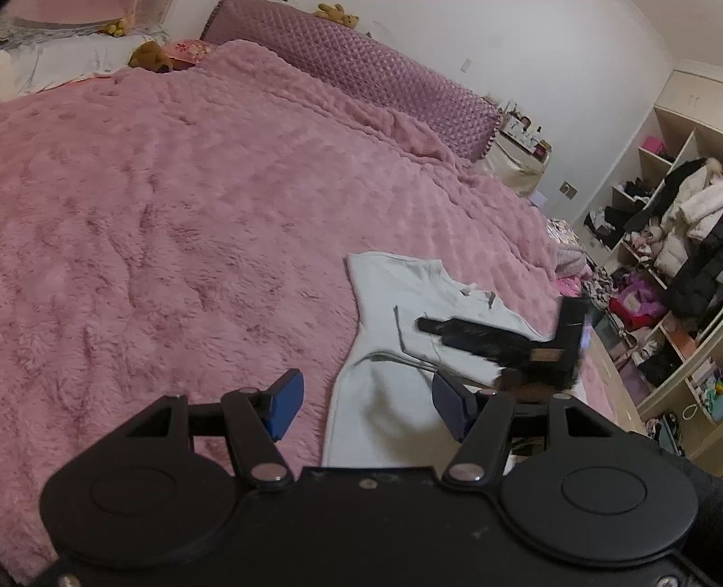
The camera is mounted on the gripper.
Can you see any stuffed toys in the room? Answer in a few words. Yes, near the headboard.
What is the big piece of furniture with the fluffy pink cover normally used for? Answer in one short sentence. It is normally used for sleeping or resting on.
distance camera the shelves seen at x=646, y=265
Report lengths in m. Roughly is fine. Leave out the unit. 1.8
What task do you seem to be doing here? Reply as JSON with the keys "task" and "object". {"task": "folding", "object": "white long-sleeved top"}
Looking at this photo, what's the depth of the brown teddy seen at x=149, y=57? Report lengths in m. Roughly is fine. Leave out the unit. 0.9
Which sits in front relative to the camera, the purple headboard seen at x=362, y=77 or the spot at x=236, y=401? spot at x=236, y=401
Estimate the distance between the camera and the shirt seen at x=398, y=316. Report lengths in m. Roughly is fine. Leave out the unit. 0.5
